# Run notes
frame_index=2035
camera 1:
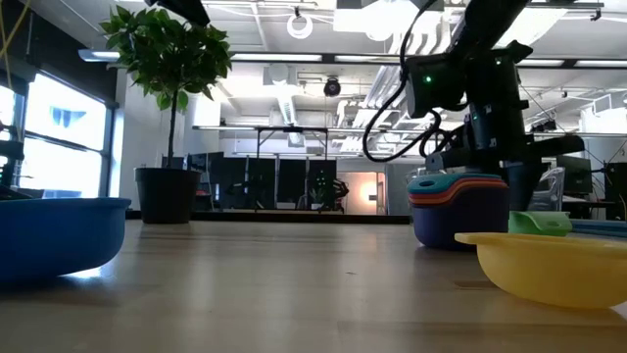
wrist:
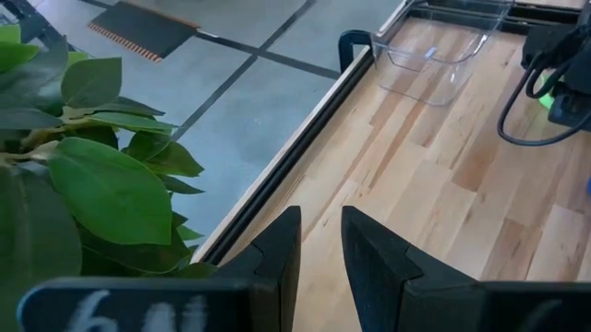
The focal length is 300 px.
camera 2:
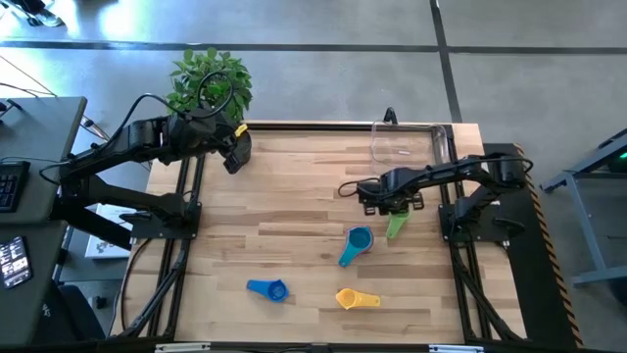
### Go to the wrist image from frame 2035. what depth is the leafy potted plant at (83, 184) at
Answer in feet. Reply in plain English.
About 0.3 ft.

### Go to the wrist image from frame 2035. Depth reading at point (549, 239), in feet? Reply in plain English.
The camera is 1.3 ft from point (549, 239).

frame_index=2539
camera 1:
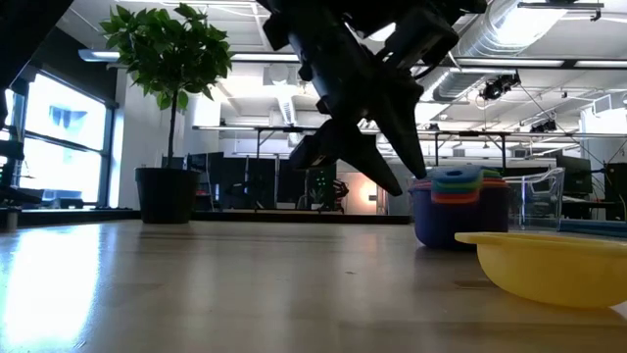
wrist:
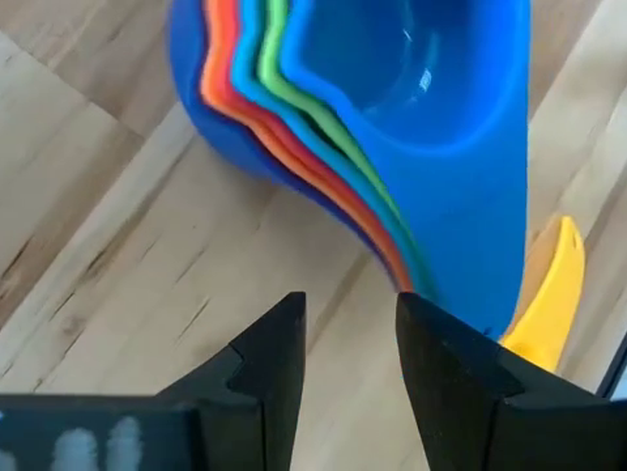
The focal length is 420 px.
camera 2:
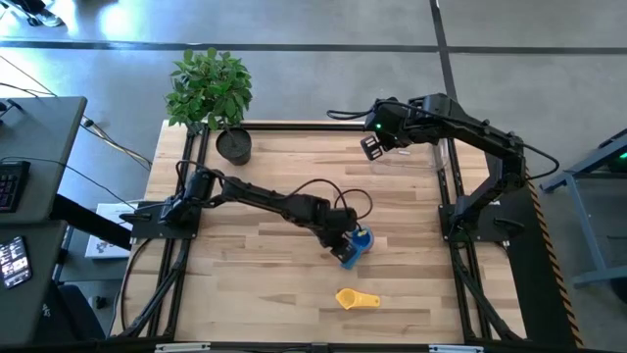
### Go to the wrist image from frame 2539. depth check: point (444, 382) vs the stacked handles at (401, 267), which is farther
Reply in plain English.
Farther: the stacked handles at (401, 267)

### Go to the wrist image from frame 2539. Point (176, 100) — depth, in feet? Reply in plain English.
0.4 ft from the camera.

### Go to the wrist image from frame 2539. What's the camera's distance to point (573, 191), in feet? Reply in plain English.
It's about 0.8 ft away.

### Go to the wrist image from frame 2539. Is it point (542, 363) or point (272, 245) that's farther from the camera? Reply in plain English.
Point (542, 363) is further away.

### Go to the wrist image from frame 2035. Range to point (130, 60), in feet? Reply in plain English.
About 8.6 ft from the camera.

